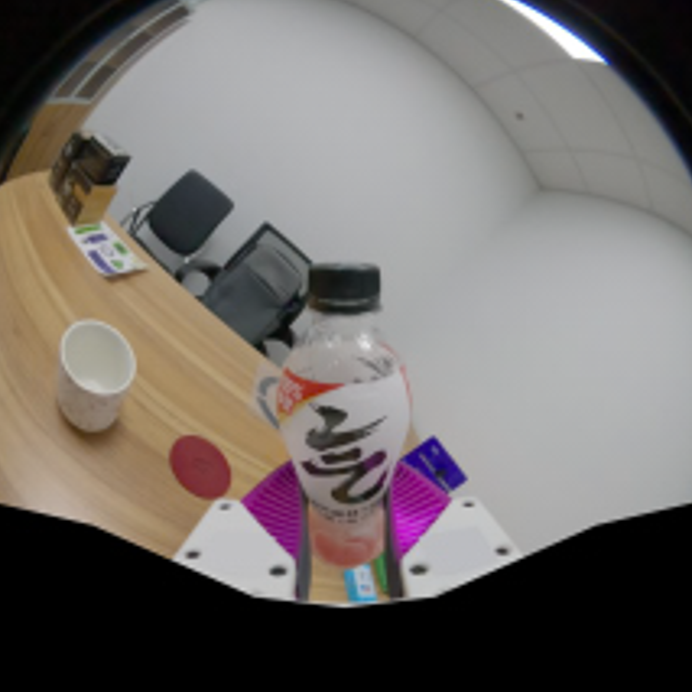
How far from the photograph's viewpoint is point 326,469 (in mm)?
92

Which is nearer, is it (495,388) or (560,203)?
(495,388)

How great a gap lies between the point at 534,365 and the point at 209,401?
42.64 inches

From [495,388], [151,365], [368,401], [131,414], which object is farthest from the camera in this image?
[495,388]

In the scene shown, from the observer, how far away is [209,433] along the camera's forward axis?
0.354 m

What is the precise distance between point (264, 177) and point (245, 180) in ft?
0.376

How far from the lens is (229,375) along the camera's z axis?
48.8 cm

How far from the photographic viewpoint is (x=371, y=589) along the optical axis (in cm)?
29.8

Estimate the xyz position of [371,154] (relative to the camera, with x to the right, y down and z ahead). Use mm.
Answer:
(152, -1117, 1375)

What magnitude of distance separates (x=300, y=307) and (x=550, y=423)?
1.112 m

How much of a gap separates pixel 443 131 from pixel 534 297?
1195mm

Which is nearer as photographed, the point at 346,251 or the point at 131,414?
the point at 131,414

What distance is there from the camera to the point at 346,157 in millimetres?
1368

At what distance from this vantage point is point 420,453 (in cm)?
50.2

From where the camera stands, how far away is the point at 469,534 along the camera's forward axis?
0.229ft

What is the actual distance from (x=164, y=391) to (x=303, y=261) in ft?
3.542

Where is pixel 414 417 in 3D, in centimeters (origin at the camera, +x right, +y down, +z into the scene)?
(31.4, 32.8, 125.6)

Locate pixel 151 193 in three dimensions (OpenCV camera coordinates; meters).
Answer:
(-1.201, -0.950, 1.234)

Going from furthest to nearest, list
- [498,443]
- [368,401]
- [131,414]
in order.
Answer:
[498,443] > [131,414] > [368,401]

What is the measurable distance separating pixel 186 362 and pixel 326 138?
1.511 meters

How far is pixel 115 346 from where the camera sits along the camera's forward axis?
0.731 ft

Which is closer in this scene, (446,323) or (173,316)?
(173,316)

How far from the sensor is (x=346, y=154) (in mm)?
1359
